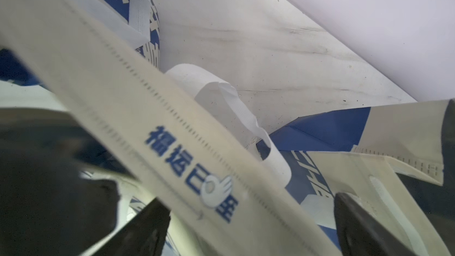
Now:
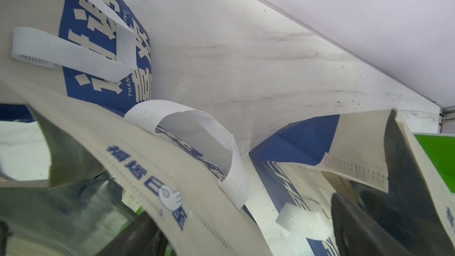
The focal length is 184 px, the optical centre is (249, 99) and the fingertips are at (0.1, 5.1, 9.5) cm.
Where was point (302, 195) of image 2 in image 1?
[331, 187]
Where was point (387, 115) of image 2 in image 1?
[444, 105]
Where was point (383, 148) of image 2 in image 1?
[440, 139]
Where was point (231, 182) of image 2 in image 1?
[275, 163]
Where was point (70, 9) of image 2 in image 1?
out of view
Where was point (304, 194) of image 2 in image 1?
[336, 186]
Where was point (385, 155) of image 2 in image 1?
[441, 146]
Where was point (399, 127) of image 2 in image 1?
out of view
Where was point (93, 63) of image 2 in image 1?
[110, 23]
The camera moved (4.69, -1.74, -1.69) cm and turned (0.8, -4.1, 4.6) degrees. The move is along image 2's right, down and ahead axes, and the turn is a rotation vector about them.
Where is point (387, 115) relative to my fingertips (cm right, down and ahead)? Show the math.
Match in image 1: (444, 105)
Lens distortion: small
Corrected for the turn = (444, 105) rotated by (-0.8, 4.1, -4.6) degrees = (474, 91)
Disparity in x = 474 - 387 = 87 px
Pixels from centre = 474 - 249 = 225 px
Depth = (focal length · move right - pixels from centre · move ahead) / disparity = (184 · 4.69 - 225 · (-1.69)) / 87 = (862.96 - (-380.25)) / 87 = 1243.21 / 87 = 14.3 cm
Right of the camera = (x - centre x) · depth / focal length = (387 - 249) · 14.3 / 184 = 10.7 cm
Down from the camera = (y - centre y) · depth / focal length = (115 - 99) · 14.3 / 184 = 1.2 cm
Offset = (right, down, depth) - fingertips = (10.7, 1.2, 14.3) - (0.1, 5.1, 9.5) = (10.6, -3.9, 4.8) cm
If I closed now, would that point be between the fingertips? no
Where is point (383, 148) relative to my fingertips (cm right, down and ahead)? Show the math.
Match in image 1: (440, 139)
Lens distortion: small
Corrected for the turn = (440, 139) rotated by (-0.8, 4.1, -4.6) degrees = (473, 128)
Disparity in x = 473 - 383 = 90 px
Pixels from centre = 473 - 249 = 224 px
Depth = (focal length · move right - pixels from centre · move ahead) / disparity = (184 · 4.69 - 224 · (-1.69)) / 90 = (862.96 - (-378.56)) / 90 = 1241.52 / 90 = 13.8 cm
Right of the camera ≈ 10.1 cm
Down from the camera ≈ 3.5 cm
Offset = (right, down, depth) - fingertips = (10.1, 3.5, 13.8) - (0.1, 5.1, 9.5) = (10.0, -1.6, 4.3) cm
If I closed now, would that point be between the fingertips? no
